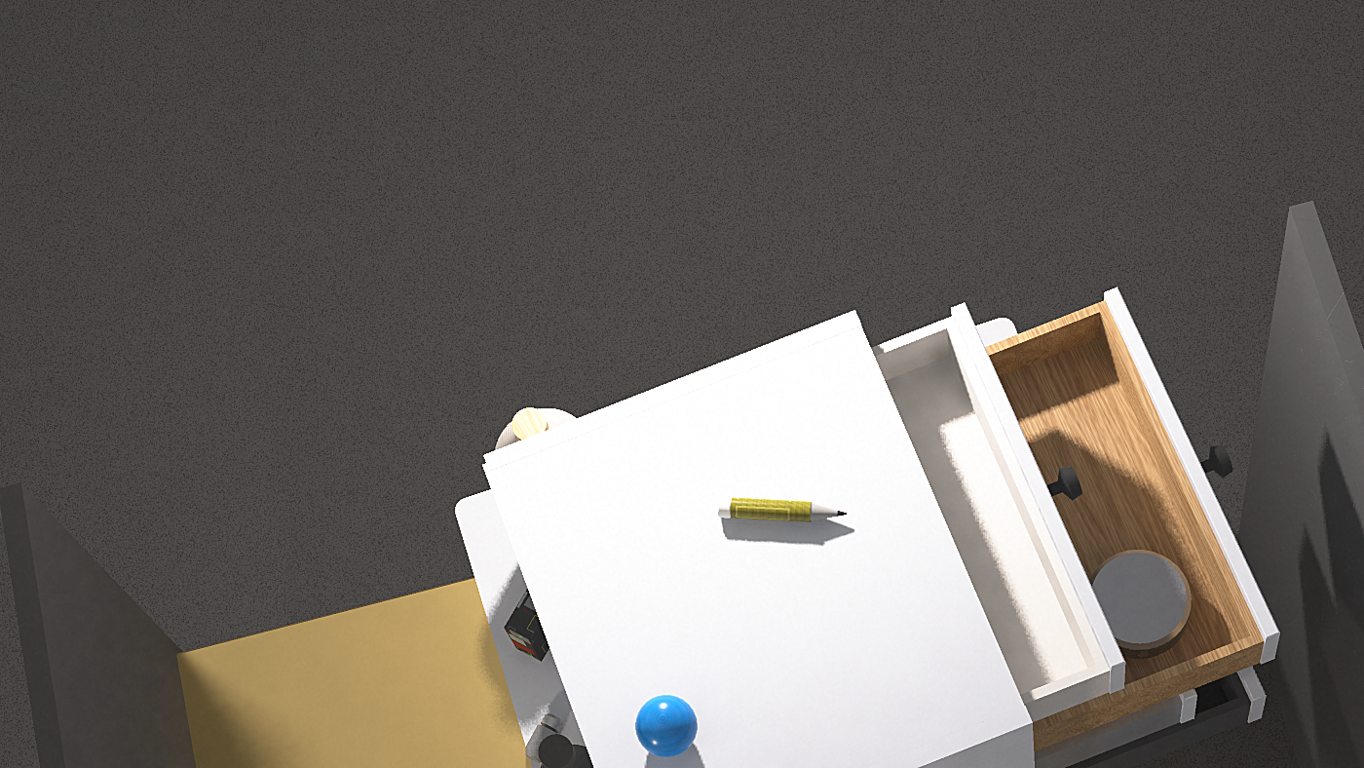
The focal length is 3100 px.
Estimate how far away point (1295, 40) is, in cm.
370.6
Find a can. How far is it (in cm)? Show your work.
Location: (1143, 601)
Edges: (1124, 551), (1168, 649)
Apparent size = √((1168 − 1124)² + (649 − 551)²) = 107 px
Real size ≈ 8.8 cm
Distance from the camera = focal length × real size / apparent size = 3100 × 8.8 / 107 = 255.0 cm
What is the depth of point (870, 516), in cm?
240.6
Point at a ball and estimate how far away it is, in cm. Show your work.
Location: (665, 725)
Edges: (635, 726), (697, 726)
Apparent size = 697 − 635 = 62 px
Real size ≈ 4.6 cm
Distance from the camera = focal length × real size / apparent size = 3100 × 4.6 / 62 = 230.0 cm
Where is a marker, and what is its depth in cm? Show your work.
Location: (774, 510)
Edges: (718, 506), (845, 513)
Apparent size = √((845 − 718)² + (513 − 506)²) = 127 px
Real size ≈ 9.9 cm
Distance from the camera = focal length × real size / apparent size = 3100 × 9.9 / 127 = 241.7 cm
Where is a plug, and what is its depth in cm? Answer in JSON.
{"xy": [540, 732], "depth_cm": 284.9}
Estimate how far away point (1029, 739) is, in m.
2.374
